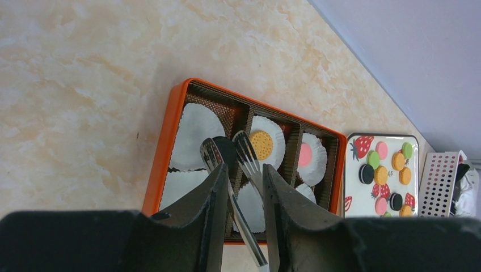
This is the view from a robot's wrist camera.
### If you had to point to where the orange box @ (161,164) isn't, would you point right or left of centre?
right

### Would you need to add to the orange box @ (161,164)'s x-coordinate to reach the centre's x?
yes

